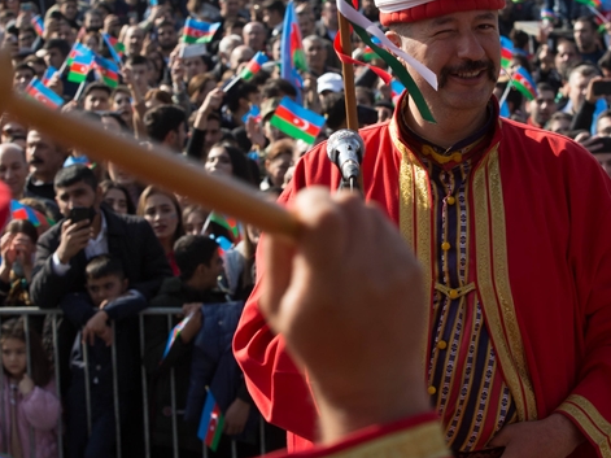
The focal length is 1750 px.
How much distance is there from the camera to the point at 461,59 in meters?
3.80

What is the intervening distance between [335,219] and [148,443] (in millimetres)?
5613

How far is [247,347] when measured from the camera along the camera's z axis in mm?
3701

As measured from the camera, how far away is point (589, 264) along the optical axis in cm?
367

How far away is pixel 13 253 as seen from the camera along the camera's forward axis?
24.3 feet

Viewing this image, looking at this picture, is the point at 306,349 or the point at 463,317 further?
the point at 463,317

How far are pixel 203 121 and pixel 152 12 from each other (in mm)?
8201

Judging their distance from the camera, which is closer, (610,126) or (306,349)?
(306,349)

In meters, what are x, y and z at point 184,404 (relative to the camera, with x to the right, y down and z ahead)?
(-0.48, 0.70, 7.03)

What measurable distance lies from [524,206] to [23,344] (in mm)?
3704

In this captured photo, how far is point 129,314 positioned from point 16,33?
10648 millimetres

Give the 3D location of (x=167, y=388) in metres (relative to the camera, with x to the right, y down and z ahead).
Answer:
(-0.55, 0.64, 7.04)

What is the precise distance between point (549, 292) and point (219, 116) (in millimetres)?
7603

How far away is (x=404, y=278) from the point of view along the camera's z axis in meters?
1.62

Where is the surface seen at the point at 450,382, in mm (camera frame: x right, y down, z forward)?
(300, 315, 3624)

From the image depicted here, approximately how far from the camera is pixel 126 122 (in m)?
11.3

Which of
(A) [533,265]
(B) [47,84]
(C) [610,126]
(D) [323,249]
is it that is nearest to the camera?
(D) [323,249]

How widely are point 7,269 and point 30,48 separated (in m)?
9.59

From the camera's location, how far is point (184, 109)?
11890 millimetres

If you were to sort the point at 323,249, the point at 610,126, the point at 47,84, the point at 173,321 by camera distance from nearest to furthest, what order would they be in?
the point at 323,249 < the point at 173,321 < the point at 610,126 < the point at 47,84

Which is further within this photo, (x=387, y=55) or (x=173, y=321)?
(x=173, y=321)

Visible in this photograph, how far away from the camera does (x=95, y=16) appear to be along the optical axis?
18.6 meters

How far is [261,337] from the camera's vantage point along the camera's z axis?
366 cm
